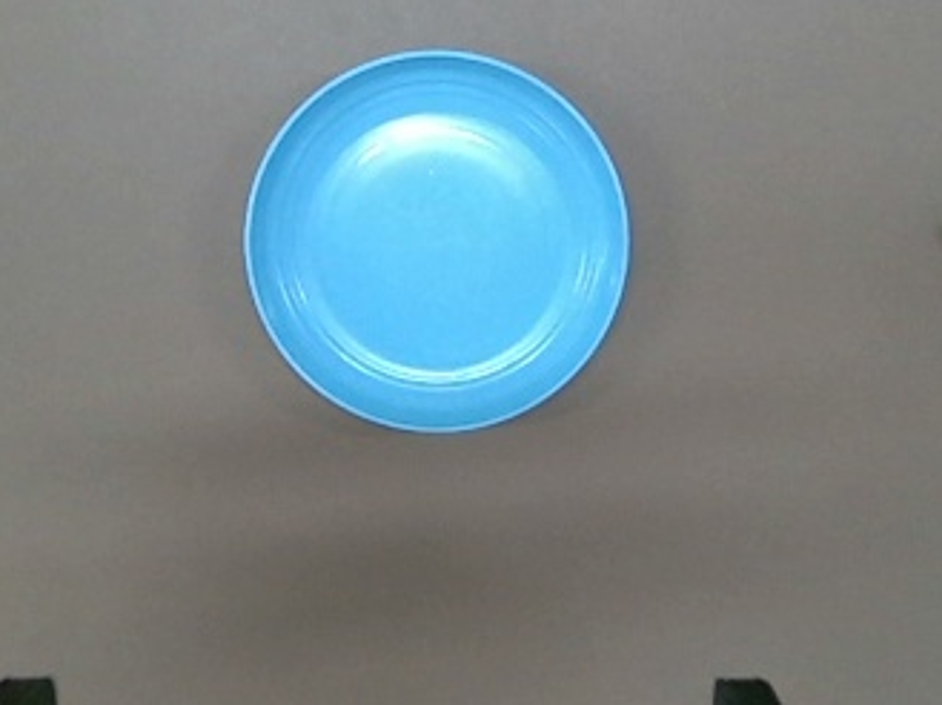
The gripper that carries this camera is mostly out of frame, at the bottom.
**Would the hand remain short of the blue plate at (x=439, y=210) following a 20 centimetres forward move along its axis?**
Yes

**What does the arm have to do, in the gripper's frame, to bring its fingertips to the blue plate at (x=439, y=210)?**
0.1 centimetres to the left / 6.2 centimetres up / 43.3 centimetres forward

